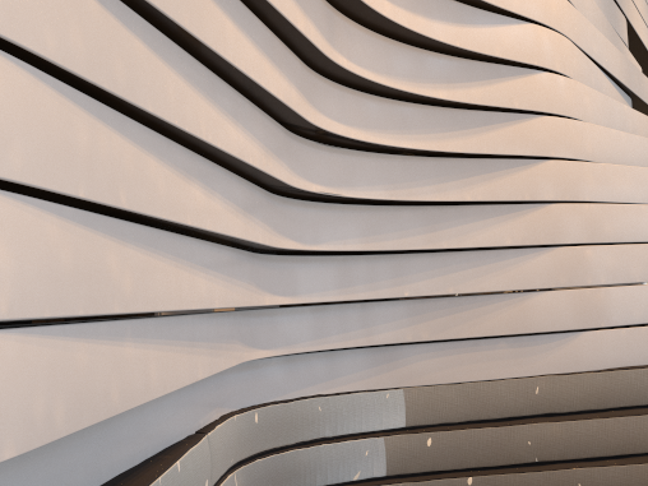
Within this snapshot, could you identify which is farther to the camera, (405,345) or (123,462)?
(405,345)

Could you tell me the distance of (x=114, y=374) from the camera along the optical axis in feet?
6.44

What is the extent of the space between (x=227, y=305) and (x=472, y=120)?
5.88 ft

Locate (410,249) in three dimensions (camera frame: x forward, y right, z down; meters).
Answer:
(4.36, 0.33, 0.03)

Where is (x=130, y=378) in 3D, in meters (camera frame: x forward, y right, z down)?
(2.08, -0.36, 0.25)

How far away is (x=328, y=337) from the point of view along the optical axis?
13.9 ft

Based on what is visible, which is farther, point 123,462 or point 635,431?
point 635,431

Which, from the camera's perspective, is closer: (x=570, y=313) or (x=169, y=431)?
(x=169, y=431)

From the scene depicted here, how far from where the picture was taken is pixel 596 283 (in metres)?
4.87

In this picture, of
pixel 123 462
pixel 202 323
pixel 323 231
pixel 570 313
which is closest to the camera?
pixel 123 462

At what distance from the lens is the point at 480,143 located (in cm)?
448

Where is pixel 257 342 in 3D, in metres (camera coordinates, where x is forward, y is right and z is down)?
(3.81, -0.23, 0.34)

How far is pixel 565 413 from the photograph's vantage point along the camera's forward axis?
4805 millimetres

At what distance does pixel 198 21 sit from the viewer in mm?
2271

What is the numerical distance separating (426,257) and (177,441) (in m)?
1.76

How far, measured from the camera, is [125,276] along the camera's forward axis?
1.99 m

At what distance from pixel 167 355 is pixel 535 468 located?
2489mm

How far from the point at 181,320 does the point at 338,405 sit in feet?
5.93

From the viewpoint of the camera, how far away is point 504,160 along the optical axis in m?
4.61

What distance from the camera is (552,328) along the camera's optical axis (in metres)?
4.74

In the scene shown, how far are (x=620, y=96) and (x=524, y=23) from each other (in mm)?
1905

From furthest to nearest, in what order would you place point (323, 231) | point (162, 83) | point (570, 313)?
point (570, 313) → point (323, 231) → point (162, 83)

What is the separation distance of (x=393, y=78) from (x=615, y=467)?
1825 millimetres
